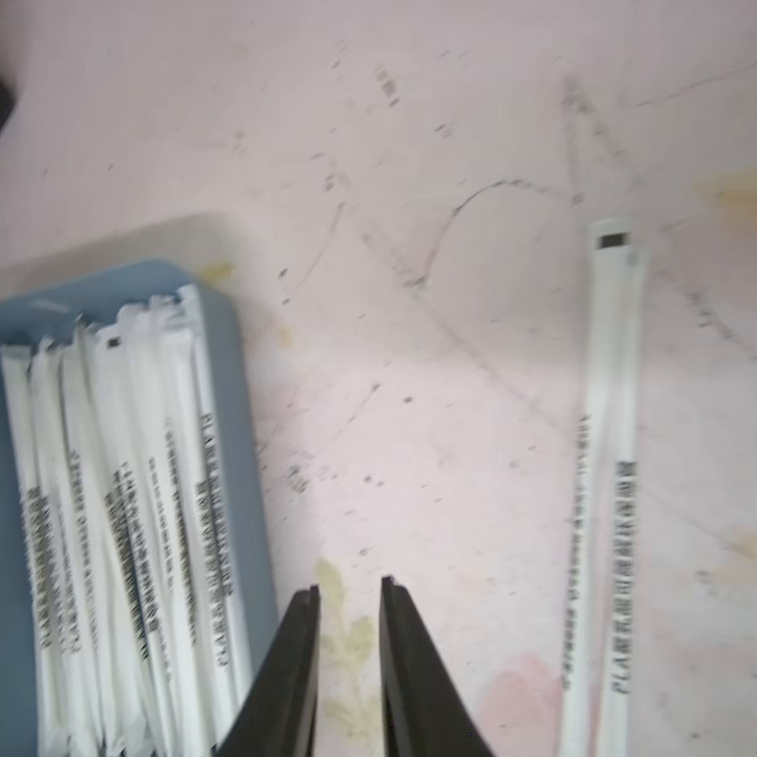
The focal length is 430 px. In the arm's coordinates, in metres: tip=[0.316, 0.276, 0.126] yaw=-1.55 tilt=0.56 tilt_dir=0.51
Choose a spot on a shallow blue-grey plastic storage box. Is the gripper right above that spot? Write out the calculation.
Shallow blue-grey plastic storage box: at (32, 316)
Where the gripper would land: (412, 491)
Offset right in the image ≈ -0.223 m
Offset up in the image ≈ 0.085 m
Image right, in the arm's axes = (cos(yaw), sin(yaw)) = (cos(-1.55), sin(-1.55)) = (0.021, -1.000)
Image up, in the arm's axes = (-sin(yaw), cos(yaw)) = (1.000, 0.021)
Move = offset right × image right + offset up × image up = -0.223 × (0.021, -1.000) + 0.085 × (1.000, 0.021) = (0.080, 0.225) m
Target = tip + move = (0.316, 0.276) + (0.080, 0.225) = (0.396, 0.501) m
Distance to move = √(0.080² + 0.225²) = 0.239 m
Lined up (within 0.02 m)? 0.239 ≥ 0.02, so no
